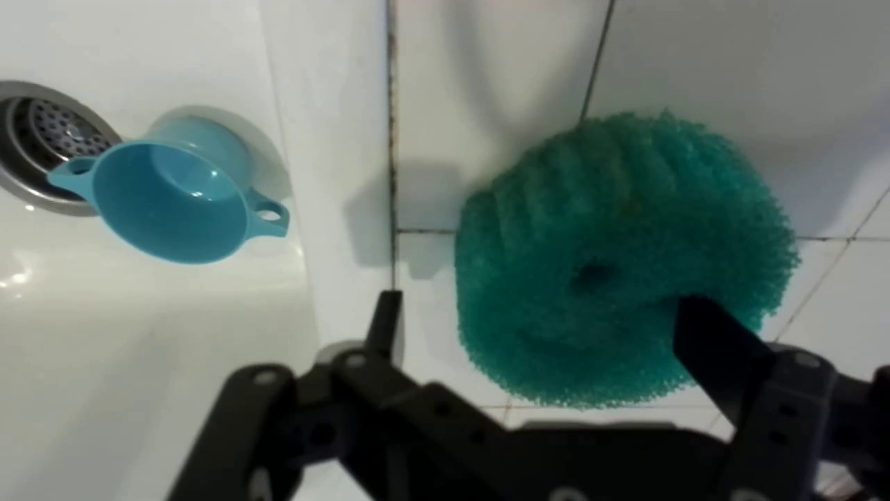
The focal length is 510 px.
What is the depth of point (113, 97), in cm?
33.9
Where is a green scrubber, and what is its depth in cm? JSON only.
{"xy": [625, 236], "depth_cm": 12.6}
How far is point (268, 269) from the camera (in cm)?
42.8
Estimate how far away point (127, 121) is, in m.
0.35
